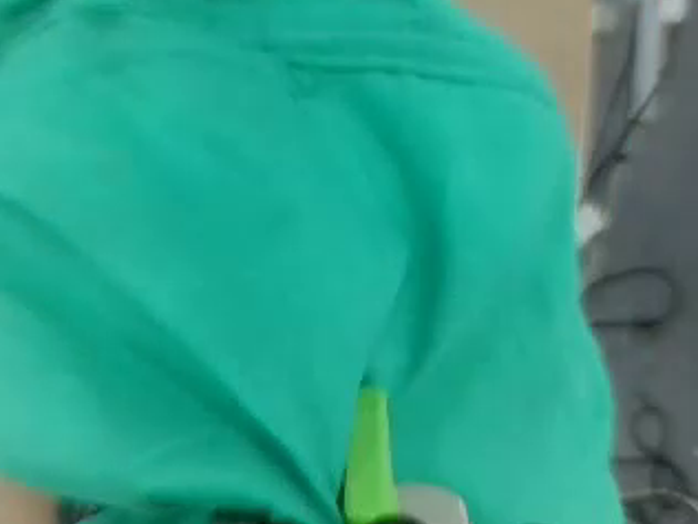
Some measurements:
| camera-to-surface at (692, 326) distance | 1.56 m. |
| direct distance the surface at (663, 250)–the surface at (624, 124) | 0.27 m. |
| Distance (the surface at (672, 87), the surface at (679, 65)) | 0.05 m. |
